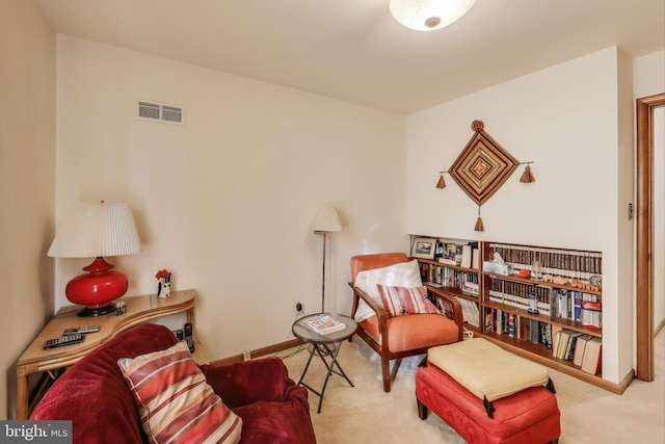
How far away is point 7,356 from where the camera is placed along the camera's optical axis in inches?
50.8

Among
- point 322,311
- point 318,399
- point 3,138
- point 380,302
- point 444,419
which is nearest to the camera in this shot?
point 3,138

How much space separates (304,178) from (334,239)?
0.72 meters

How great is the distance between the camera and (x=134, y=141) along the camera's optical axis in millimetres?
2176

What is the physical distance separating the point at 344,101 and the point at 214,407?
2892 mm

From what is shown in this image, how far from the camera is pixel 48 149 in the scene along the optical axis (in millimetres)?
1809

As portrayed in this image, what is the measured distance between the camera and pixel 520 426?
1459mm

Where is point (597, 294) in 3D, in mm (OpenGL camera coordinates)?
(2060, -564, -2303)

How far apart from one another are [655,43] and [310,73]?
8.17ft

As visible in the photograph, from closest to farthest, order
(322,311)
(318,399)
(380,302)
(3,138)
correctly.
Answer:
(3,138) < (318,399) < (380,302) < (322,311)

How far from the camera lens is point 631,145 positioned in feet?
7.41

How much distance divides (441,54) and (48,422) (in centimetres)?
278

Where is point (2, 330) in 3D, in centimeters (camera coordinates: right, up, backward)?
(-138, -45, -124)

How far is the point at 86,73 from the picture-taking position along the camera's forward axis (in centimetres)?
203

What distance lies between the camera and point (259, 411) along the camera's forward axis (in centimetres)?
133

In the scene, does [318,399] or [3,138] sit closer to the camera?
[3,138]

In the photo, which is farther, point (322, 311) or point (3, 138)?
point (322, 311)

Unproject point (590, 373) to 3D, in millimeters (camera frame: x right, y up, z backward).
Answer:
(1982, -1164, -2277)

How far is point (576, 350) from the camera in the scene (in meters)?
2.40

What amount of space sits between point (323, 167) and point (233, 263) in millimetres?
1285

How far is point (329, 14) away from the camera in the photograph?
177 centimetres

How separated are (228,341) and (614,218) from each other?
3.14 m

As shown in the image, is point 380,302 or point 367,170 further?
point 367,170
